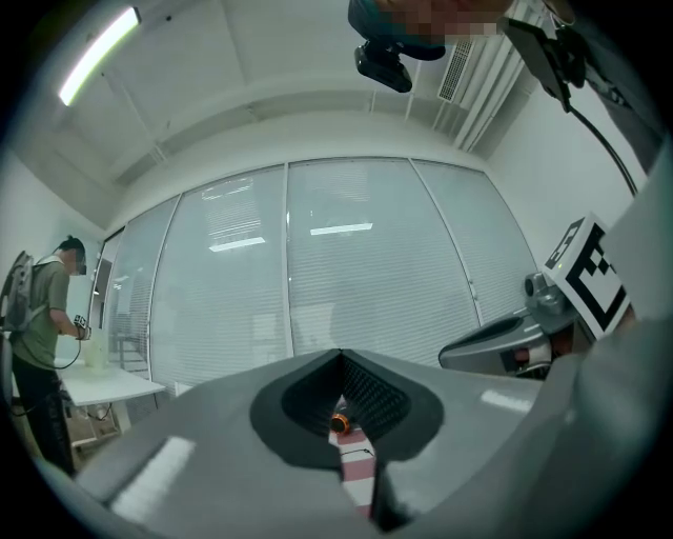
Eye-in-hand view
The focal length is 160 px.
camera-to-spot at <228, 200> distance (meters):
1.01
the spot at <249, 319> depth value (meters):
0.75
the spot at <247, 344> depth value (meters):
0.70
